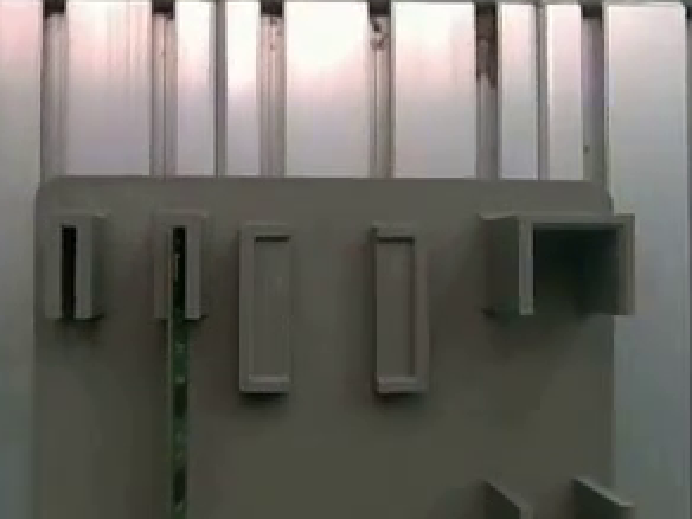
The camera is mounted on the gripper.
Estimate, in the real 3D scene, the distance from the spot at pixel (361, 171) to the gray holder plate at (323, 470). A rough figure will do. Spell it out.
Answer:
eleven centimetres
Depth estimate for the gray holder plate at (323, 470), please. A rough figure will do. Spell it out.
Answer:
thirty-three centimetres
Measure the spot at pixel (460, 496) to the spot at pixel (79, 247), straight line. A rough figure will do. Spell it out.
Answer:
sixteen centimetres
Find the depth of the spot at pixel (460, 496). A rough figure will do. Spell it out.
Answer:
thirty-four centimetres
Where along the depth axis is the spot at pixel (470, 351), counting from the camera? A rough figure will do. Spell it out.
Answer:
thirty-four centimetres
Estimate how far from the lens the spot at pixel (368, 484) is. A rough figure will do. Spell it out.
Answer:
thirty-four centimetres
